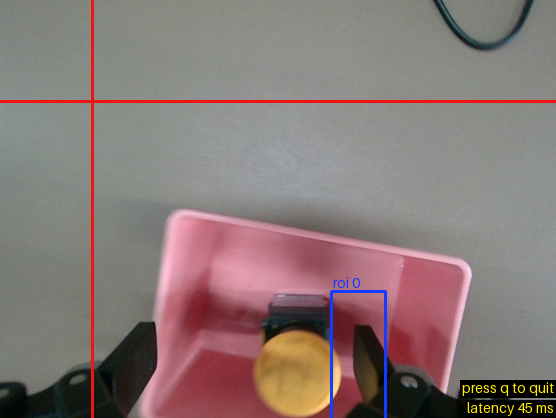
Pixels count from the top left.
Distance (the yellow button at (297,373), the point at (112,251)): 15.9 cm
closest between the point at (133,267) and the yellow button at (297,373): the yellow button at (297,373)
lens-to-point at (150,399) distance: 16.5 cm
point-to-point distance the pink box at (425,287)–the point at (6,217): 28.6 cm
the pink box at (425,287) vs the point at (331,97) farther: the point at (331,97)
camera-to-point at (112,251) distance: 23.6 cm
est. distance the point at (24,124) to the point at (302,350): 24.2 cm
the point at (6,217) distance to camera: 23.8 cm
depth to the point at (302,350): 15.1 cm
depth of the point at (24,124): 23.5 cm
